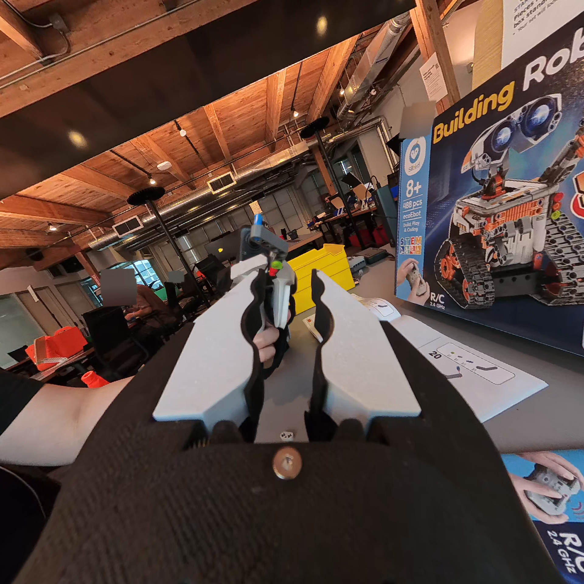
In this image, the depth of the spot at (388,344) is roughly 0.08m.
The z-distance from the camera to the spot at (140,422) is 0.06m.
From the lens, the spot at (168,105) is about 2.81m away.
